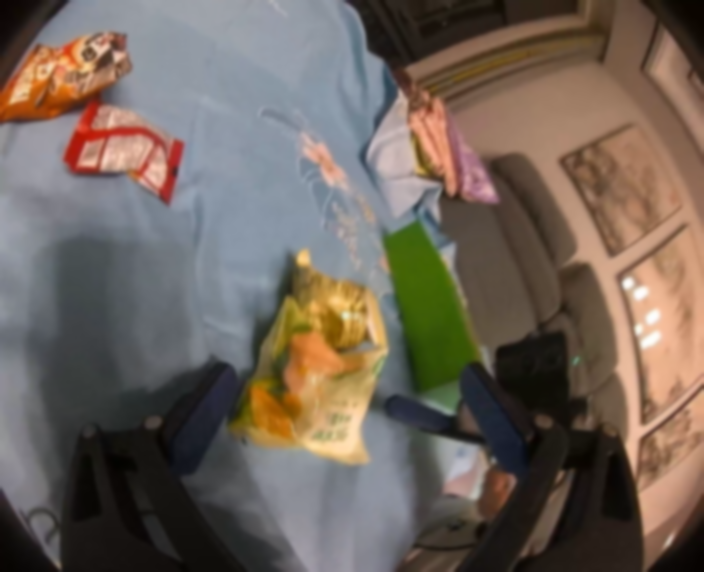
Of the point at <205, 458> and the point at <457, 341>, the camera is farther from the point at <457, 341>.
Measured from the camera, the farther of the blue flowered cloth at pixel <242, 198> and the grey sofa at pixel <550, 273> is the grey sofa.
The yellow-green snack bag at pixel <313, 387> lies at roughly 11.8 centimeters from the camera.
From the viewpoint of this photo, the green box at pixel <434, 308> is 31.7 centimeters away.
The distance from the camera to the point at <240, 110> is 23.0 centimeters.
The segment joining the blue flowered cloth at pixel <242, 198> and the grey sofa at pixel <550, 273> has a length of 114.7 centimeters.
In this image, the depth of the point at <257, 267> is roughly 16.9 centimeters.
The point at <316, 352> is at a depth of 12.5 centimeters.
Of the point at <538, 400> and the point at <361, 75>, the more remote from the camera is the point at <361, 75>.
